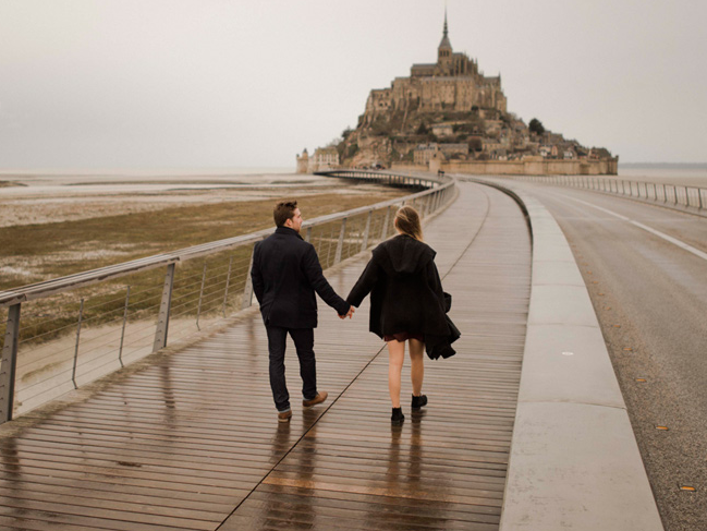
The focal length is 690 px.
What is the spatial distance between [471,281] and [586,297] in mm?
3346

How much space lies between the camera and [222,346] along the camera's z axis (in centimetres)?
731

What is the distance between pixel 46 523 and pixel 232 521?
37.1 inches

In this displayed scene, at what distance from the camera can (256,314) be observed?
8772mm

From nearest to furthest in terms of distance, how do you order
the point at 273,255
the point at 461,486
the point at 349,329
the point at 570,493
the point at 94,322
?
the point at 570,493, the point at 461,486, the point at 273,255, the point at 349,329, the point at 94,322

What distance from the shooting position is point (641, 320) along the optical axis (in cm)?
888

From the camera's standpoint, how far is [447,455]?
439cm

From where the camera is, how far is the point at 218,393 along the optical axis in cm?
571

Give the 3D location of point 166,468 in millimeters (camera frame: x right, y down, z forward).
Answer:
(-1145, 1238, 4154)

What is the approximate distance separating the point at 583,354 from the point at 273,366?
2506 mm

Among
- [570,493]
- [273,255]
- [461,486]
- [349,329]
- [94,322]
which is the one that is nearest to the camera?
[570,493]

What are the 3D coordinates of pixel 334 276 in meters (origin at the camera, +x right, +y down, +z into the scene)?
(-0.33, 0.19, 12.17)

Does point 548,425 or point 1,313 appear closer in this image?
point 548,425

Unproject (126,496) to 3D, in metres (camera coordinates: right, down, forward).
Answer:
(-1.25, 1.28, 3.74)

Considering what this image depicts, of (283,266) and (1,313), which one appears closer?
(283,266)

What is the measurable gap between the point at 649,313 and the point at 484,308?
2.14 m

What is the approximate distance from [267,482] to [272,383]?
110cm

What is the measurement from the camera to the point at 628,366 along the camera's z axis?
6.69 metres

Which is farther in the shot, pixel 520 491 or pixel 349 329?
pixel 349 329

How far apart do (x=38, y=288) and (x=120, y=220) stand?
38.5 meters

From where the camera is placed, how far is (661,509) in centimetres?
381

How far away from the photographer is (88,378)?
13237 millimetres

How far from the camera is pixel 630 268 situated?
1357 cm
